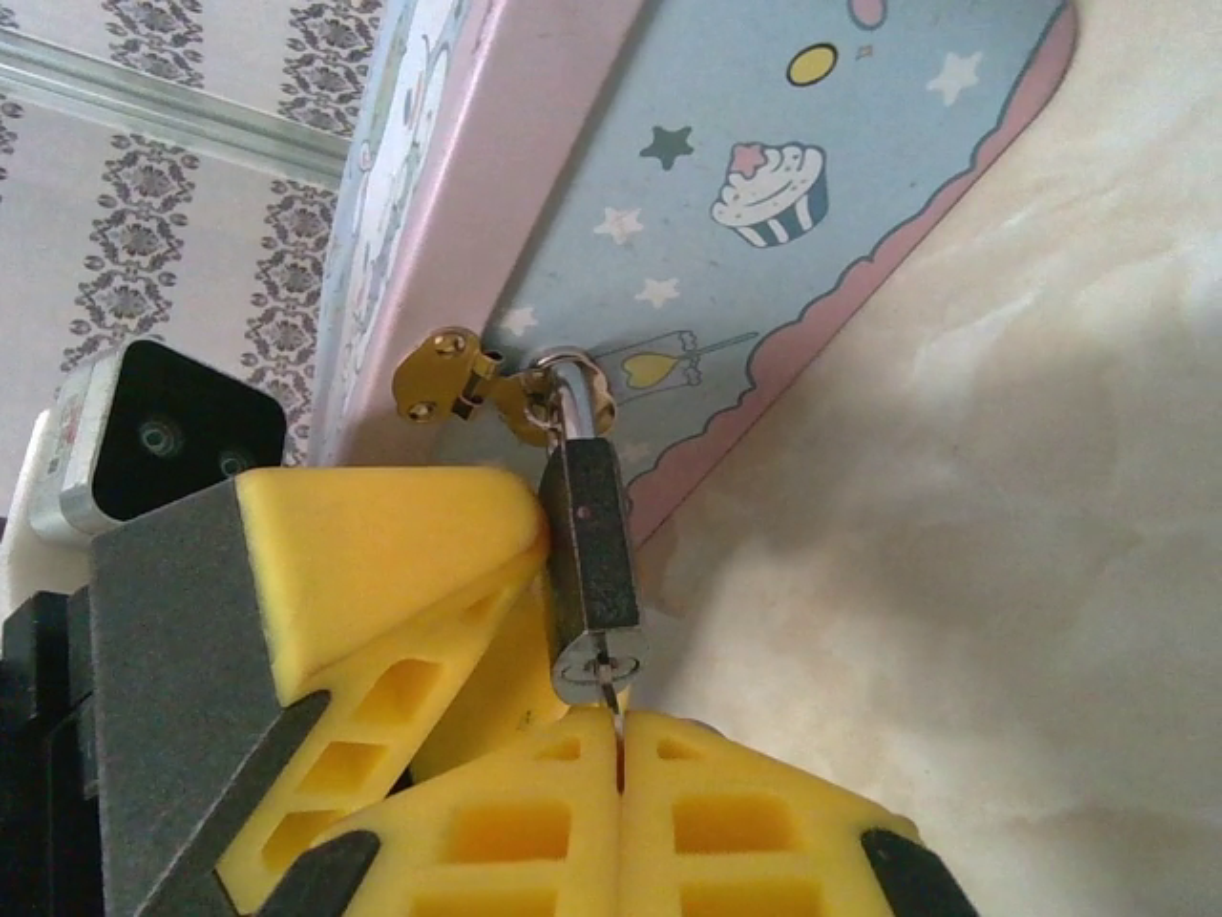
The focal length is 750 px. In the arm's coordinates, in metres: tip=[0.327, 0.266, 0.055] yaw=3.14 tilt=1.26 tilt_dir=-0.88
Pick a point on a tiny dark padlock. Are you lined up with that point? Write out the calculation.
Tiny dark padlock: pixel (589, 554)
Going straight down, the gripper lands at: (879, 748)
Error right in the image ≈ 0.004 m
Error up in the image ≈ 0.023 m
Image right, in the arm's axes = (cos(yaw), sin(yaw)) = (cos(3.14), sin(3.14)) = (-1.000, 0.002)
Image up, in the arm's axes = (-sin(yaw), cos(yaw)) = (-0.002, -1.000)
Move = error right · image right + error up · image up = 0.004 · (-1.000, 0.002) + 0.023 · (-0.002, -1.000) = (-0.004, -0.023) m
New position = tip + move = (0.327, 0.266) + (-0.004, -0.023) = (0.323, 0.243) m
Distance to move = √((-0.004)² + (-0.023)²) = 0.023 m
Lined up (within 0.02 m)? 0.023 ≥ 0.02, so no
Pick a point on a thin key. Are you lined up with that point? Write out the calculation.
Thin key: pixel (611, 686)
Going straight down, the gripper lands at: (879, 748)
Error right in the image ≈ -0.005 m
Error up in the image ≈ 0.008 m
Image right, in the arm's axes = (cos(yaw), sin(yaw)) = (cos(3.14), sin(3.14)) = (-1.000, 0.002)
Image up, in the arm's axes = (-sin(yaw), cos(yaw)) = (-0.002, -1.000)
Move = error right · image right + error up · image up = -0.005 · (-1.000, 0.002) + 0.008 · (-0.002, -1.000) = (0.005, -0.008) m
New position = tip + move = (0.327, 0.266) + (0.005, -0.008) = (0.332, 0.258) m
Distance to move = √(0.005² + (-0.008)²) = 0.009 m
Lined up (within 0.02 m)? 0.009 < 0.02, so yes
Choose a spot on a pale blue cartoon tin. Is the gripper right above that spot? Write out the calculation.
Pale blue cartoon tin: pixel (764, 191)
Going straight down, the gripper lands at: (879, 748)
Error right in the image ≈ 0.023 m (measured in the arm's xy plane; from this camera angle, the point appears left of the landing spot)
Error up in the image ≈ 0.074 m
Image right, in the arm's axes = (cos(yaw), sin(yaw)) = (cos(3.14), sin(3.14)) = (-1.000, 0.002)
Image up, in the arm's axes = (-sin(yaw), cos(yaw)) = (-0.002, -1.000)
Move = error right · image right + error up · image up = 0.023 · (-1.000, 0.002) + 0.074 · (-0.002, -1.000) = (-0.023, -0.074) m
New position = tip + move = (0.327, 0.266) + (-0.023, -0.074) = (0.304, 0.192) m
Distance to move = √((-0.023)² + (-0.074)²) = 0.077 m
Lined up (within 0.02 m)? 0.077 ≥ 0.02, so no
